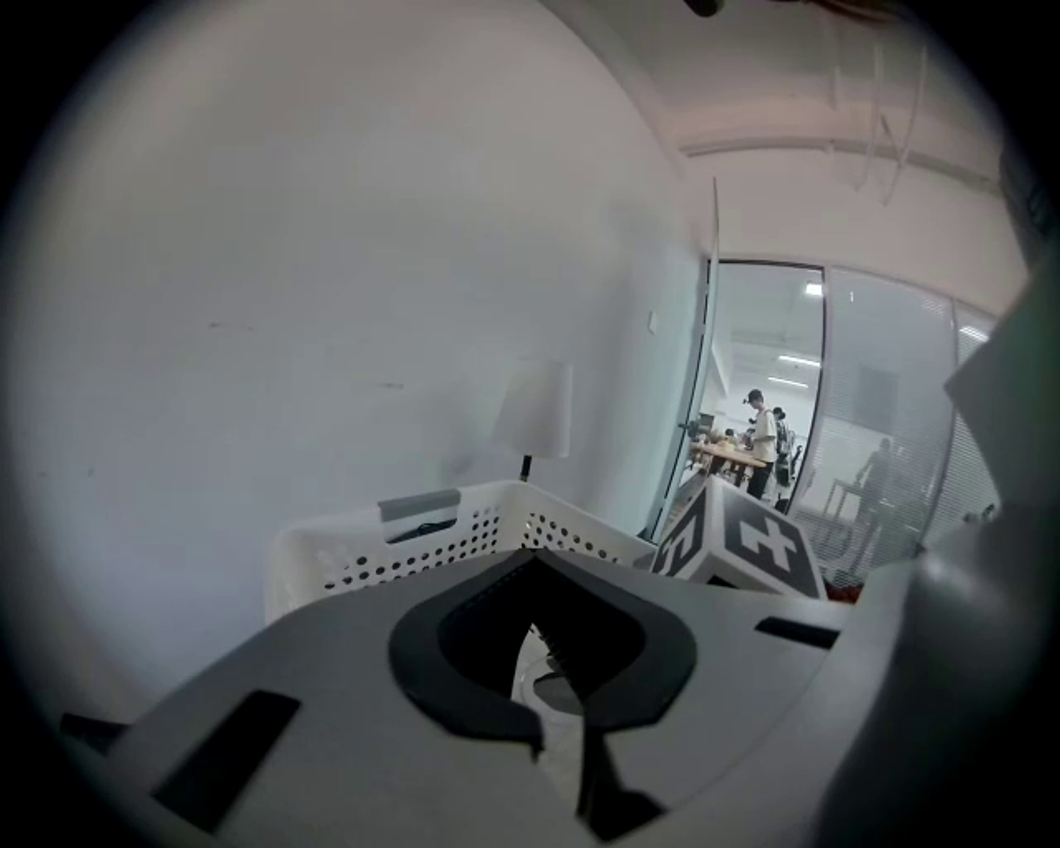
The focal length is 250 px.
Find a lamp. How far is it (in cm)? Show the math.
Pixel: (535, 411)
Edge pixels: (499, 418), (569, 421)
Apparent span = √((569 - 499)² + (421 - 418)²) = 70 px
Actual span ≈ 13.2 cm
Depth = focal length × actual span / apparent span = 250 × 13.2 / 70 = 47.1 cm
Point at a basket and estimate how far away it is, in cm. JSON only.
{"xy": [322, 557], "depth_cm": 14.8}
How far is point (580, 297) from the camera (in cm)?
66.2
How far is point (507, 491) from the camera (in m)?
0.29
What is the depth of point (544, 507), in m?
0.28
